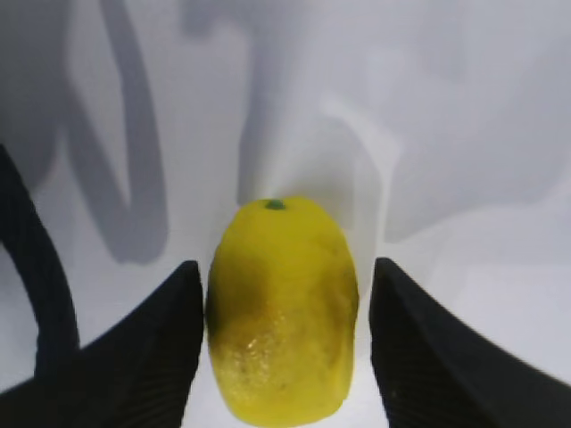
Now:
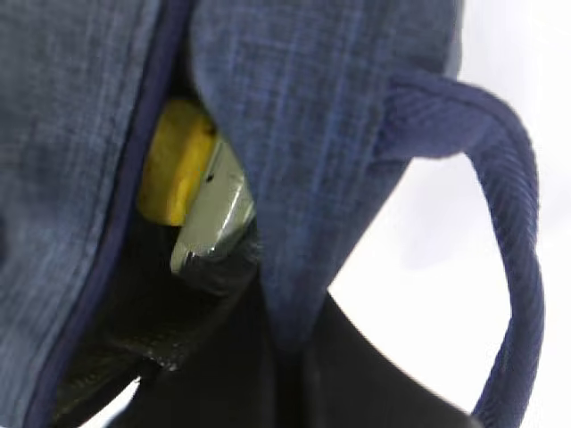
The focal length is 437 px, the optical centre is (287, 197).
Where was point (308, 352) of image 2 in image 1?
on the gripper
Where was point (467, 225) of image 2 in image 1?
out of view
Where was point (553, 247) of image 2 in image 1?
out of view
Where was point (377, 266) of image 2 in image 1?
out of view
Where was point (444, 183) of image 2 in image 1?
out of view
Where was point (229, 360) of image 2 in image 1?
on the gripper
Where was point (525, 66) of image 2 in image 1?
out of view
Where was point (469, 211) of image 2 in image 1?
out of view
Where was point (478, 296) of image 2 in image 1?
out of view
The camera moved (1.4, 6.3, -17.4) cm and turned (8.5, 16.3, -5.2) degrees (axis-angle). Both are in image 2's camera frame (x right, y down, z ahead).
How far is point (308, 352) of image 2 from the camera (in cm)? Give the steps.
Match in image 1: it moves with the camera, so can't triangulate
Estimated depth ~ 7.7 cm
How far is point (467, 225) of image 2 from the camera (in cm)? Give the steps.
Match in image 1: out of view, so can't triangulate
Estimated depth ~ 31.6 cm
